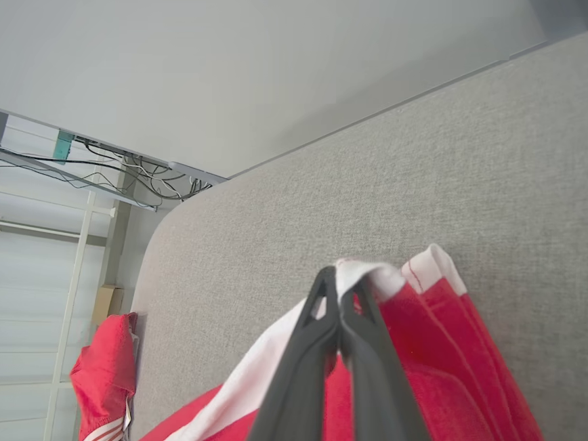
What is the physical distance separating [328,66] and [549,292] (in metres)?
0.424

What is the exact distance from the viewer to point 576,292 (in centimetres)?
11.5

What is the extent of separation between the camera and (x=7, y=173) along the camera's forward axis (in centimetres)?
158.9

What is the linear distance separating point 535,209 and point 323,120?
49.0 cm

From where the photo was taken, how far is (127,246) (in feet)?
5.958

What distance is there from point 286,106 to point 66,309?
1.763 metres

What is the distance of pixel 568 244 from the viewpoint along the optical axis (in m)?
0.123

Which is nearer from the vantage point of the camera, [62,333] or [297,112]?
[297,112]

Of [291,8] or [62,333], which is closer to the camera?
[291,8]

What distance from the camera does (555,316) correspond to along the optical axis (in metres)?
0.118

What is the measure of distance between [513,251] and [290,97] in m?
0.475

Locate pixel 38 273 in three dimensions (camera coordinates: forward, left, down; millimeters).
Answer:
(1730, 1227, 255)

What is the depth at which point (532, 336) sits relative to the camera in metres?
0.122

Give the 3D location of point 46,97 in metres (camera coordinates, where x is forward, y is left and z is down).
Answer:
(0.643, 0.448, -0.223)

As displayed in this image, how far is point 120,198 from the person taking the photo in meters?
1.485

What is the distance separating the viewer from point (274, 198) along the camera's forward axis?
0.312 m
